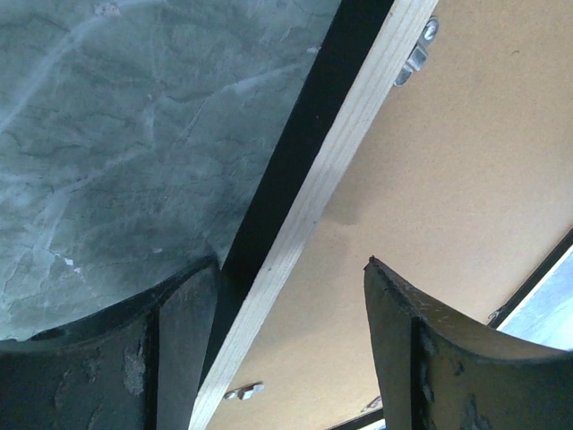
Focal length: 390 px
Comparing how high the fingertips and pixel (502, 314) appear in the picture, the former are higher.
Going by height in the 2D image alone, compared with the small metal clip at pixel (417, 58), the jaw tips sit lower.
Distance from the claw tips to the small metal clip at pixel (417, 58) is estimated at 8.6 cm.
